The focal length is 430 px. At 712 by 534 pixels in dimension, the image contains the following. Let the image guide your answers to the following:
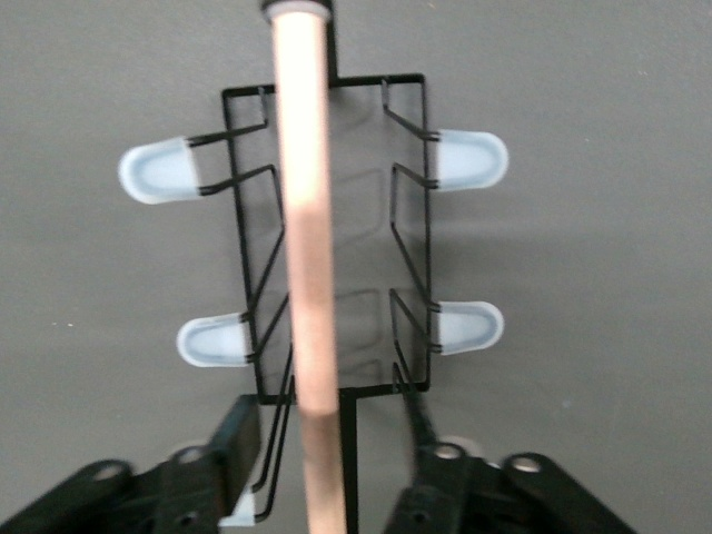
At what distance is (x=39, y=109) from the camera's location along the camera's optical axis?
274 millimetres

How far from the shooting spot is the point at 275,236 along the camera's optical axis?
0.301 meters

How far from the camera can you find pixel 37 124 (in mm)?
276

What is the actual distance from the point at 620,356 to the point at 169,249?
13.76 inches

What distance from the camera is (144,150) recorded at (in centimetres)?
13.8

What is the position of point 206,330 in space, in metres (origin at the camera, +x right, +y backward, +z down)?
(-0.056, -0.157, 0.022)

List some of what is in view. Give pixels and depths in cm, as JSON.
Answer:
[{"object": "rod", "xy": [306, 223], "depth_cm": 12.7}]

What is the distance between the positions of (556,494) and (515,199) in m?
0.238

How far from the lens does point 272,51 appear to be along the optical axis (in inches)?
10.64

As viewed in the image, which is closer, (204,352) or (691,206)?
(204,352)

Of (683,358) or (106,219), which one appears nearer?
(106,219)

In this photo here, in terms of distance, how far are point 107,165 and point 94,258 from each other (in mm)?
66

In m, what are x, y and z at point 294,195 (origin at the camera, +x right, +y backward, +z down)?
(-0.019, -0.126, -0.022)

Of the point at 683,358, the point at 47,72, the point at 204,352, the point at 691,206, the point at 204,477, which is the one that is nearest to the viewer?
the point at 204,477

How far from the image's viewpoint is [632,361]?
0.337m

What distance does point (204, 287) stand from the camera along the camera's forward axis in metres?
0.309

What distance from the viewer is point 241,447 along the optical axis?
0.136 meters
